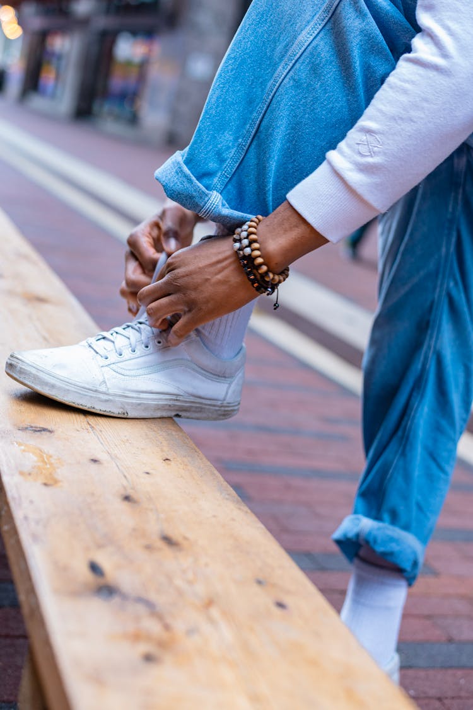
Query: I'm curious how wide the white sneaker located at (135, 375) is. [meters] Just the number.
Result: 0.12
Query: I'm curious how wide the sleeve cuff located at (330, 204) is. [meters] Just the number.
Result: 0.08
Query: I'm curious how wide the white sock located at (376, 608) is. [meters] Just the number.
Result: 0.08
Query: Quick one: depth of the beaded bracelet located at (256, 260) (meters)? Just the number.
Result: 1.43
Query: Please determine how far apart the white sock located at (376, 608) and the white sneaker located at (135, 375) are. [meters] Just the number.
Result: 0.43
Query: How much does the white sneaker located at (135, 375) measure along its longest side (meters)? Just the number.
Result: 0.28
